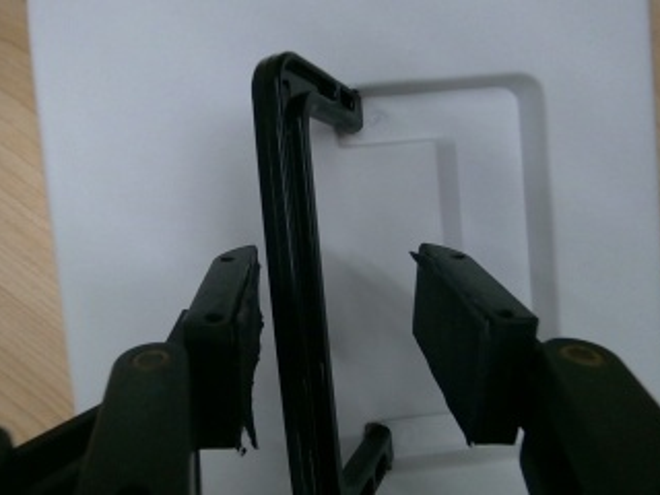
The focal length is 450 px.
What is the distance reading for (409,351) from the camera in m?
0.130

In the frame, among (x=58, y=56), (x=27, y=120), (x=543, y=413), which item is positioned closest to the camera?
(x=543, y=413)

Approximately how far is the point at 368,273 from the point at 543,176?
57mm

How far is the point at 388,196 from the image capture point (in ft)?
0.420

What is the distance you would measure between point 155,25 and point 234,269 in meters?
0.077

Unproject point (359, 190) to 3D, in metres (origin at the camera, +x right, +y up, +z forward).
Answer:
(0.008, 0.016, 0.127)

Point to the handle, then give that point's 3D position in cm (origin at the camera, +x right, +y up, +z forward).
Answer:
(293, 256), at (-0.7, -0.2, 8.5)

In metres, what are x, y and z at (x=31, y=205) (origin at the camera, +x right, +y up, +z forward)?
(-0.098, 0.014, 0.140)

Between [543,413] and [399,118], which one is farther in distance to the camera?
[399,118]

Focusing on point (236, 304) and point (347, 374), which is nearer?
point (236, 304)

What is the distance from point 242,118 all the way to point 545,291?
0.100 metres

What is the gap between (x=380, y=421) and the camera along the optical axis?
0.130 metres

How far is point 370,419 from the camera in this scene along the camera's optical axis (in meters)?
0.130

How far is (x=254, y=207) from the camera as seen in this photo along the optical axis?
125 mm

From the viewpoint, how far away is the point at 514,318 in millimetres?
72

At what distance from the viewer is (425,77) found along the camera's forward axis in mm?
126

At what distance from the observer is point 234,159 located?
12.3 cm

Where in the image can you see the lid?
[143, 155]

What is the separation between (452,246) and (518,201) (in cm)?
2.4
